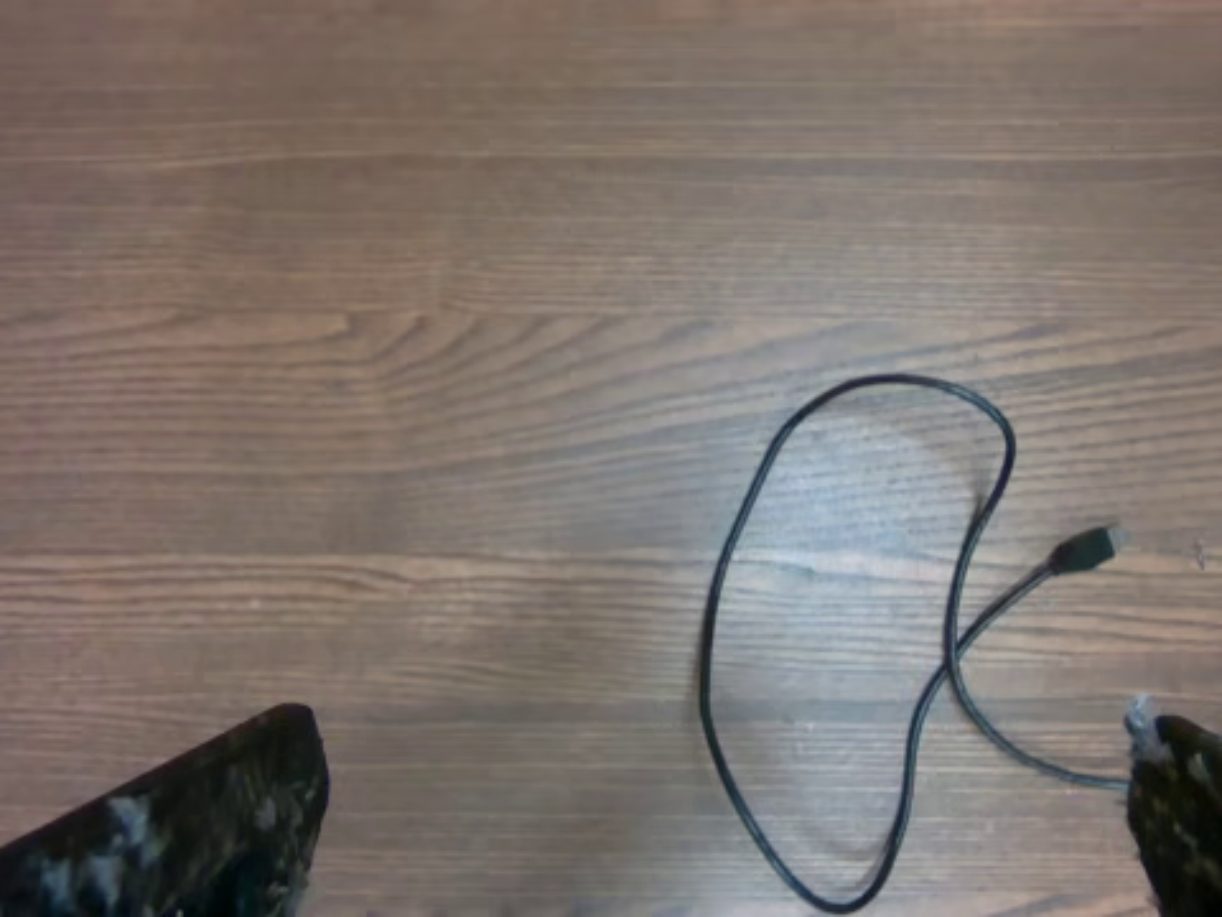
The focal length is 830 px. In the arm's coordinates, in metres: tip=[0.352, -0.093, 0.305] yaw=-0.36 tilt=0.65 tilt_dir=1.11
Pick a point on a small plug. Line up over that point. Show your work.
Small plug: pixel (1093, 546)
Going straight down, the gripper lands at: (685, 653)
Error right in the picture ≈ 0.205 m
Error up in the picture ≈ 0.054 m
Picture right, in the arm's axes = (cos(yaw), sin(yaw)) = (cos(-0.36), sin(-0.36)) = (0.936, -0.352)
Picture up, in the arm's axes = (-sin(yaw), cos(yaw)) = (0.352, 0.936)
Move = error right × picture right + error up × picture up = 0.205 × (0.936, -0.352) + 0.054 × (0.352, 0.936) = (0.211, -0.022) m
Goal = tip + move = (0.352, -0.093) + (0.211, -0.022) = (0.563, -0.115) m
Distance to move = √(0.211² + (-0.022)²) = 0.212 m
Lined up before moving (within 0.02 m)? 0.212 ≥ 0.02, so no
